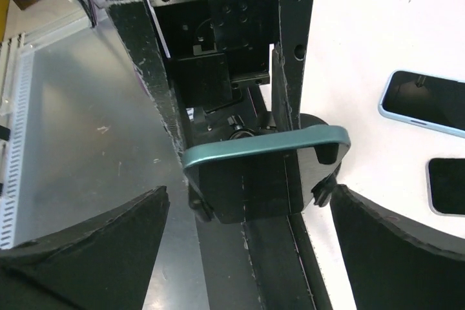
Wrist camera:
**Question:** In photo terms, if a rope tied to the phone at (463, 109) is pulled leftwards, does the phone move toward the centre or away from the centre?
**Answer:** toward the centre

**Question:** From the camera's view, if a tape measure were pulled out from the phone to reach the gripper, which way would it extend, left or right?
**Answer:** left

